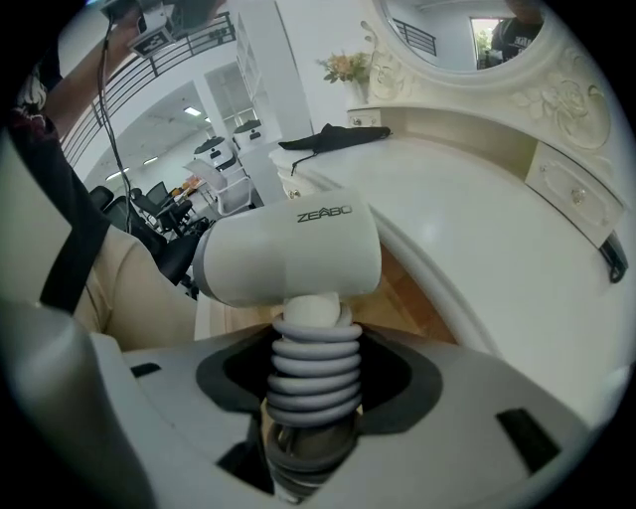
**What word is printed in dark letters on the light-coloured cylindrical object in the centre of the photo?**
ZEÂBO

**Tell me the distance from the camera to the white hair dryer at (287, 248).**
3 inches.

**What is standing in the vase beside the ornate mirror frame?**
Flowers

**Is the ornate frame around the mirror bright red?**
No, the frame around the mirror is not bright red.

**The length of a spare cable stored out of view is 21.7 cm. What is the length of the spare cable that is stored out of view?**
The spare cable is 21.7 cm long.

